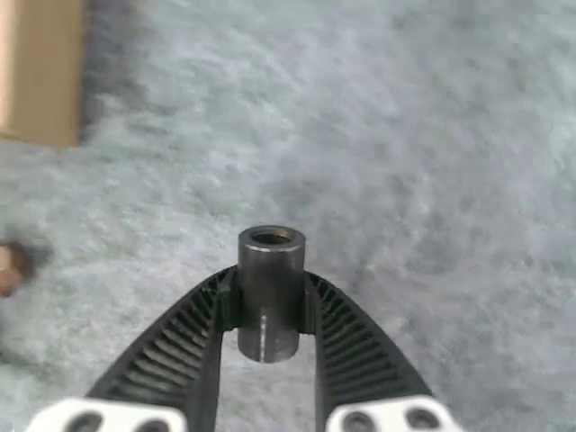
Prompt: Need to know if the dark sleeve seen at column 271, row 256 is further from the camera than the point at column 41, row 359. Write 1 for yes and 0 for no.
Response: 0

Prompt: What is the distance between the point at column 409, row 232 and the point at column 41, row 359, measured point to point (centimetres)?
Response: 14.1 cm

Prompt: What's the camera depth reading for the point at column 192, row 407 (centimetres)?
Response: 7.8 cm

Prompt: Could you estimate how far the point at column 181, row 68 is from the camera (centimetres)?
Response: 14.6 cm

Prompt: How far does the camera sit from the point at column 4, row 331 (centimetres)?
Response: 14.5 cm

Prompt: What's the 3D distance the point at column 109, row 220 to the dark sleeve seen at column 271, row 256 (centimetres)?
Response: 7.1 cm

